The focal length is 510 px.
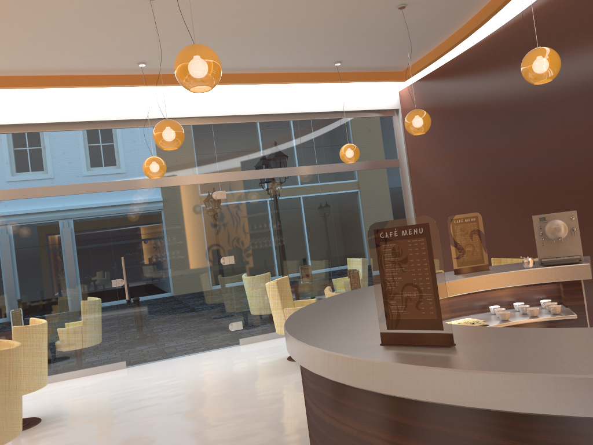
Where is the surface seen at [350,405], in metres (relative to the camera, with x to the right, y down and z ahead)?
(0.18, 0.63, 1.76)

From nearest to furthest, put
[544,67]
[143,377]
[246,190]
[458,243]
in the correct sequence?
1. [458,243]
2. [544,67]
3. [143,377]
4. [246,190]

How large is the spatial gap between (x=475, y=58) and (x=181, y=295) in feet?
17.4

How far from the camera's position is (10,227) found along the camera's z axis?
6.85 metres

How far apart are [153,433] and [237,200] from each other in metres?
4.13

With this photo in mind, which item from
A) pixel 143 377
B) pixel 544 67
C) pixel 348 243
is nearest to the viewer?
pixel 544 67

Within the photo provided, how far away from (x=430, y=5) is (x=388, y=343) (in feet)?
17.5

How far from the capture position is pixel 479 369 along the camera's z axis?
132 cm

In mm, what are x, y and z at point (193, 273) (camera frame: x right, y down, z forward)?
(-1531, 759, 7607)

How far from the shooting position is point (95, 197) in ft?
23.7

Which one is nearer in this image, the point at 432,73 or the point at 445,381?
the point at 445,381

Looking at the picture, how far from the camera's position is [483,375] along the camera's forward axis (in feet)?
4.27

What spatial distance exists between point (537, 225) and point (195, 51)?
8.27 feet

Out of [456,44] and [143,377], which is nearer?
[143,377]

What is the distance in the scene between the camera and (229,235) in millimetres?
7828

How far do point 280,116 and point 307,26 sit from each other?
86.8 inches

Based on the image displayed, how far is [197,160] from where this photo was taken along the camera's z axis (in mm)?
7752

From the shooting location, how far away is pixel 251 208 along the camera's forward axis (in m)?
7.98

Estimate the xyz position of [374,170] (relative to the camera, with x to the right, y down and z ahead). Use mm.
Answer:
(1339, -884, 8760)

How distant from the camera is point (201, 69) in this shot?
3100mm

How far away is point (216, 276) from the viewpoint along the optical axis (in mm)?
7720

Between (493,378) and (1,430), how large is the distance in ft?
11.5

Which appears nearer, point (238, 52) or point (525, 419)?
point (525, 419)
